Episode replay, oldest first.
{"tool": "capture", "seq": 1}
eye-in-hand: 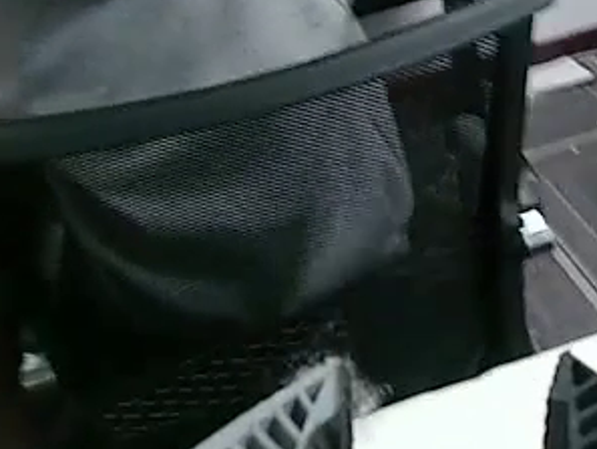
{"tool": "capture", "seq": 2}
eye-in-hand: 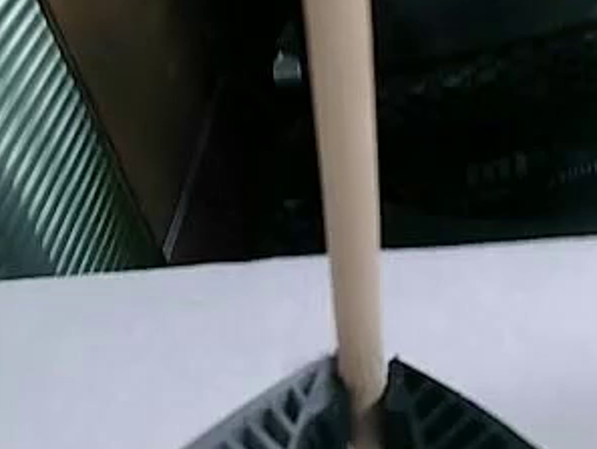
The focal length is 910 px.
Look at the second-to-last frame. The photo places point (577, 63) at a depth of 2.406 m.
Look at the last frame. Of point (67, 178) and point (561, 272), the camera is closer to point (561, 272).
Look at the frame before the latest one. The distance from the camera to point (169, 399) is 0.892 m.
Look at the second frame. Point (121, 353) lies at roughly 0.560 m from the camera.
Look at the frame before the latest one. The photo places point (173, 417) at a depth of 0.903 m.
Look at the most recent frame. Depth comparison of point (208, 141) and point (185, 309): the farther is point (208, 141).
